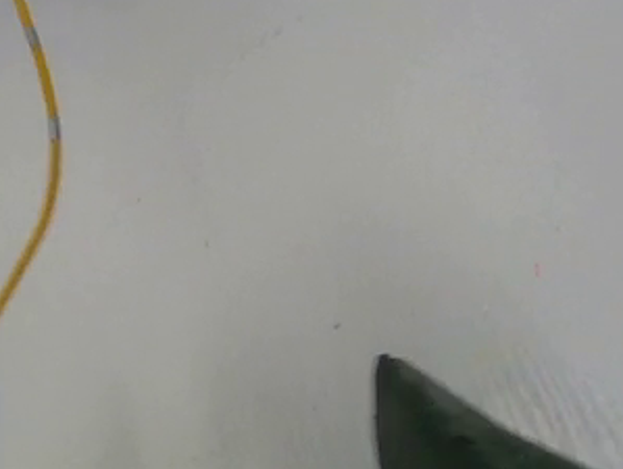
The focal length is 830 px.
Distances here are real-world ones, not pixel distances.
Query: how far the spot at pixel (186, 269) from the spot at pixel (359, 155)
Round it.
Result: about 6 cm
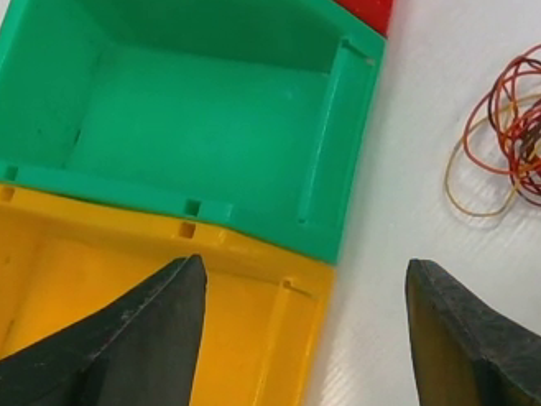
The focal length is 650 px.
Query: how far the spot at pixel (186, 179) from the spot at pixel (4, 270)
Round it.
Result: about 10 cm
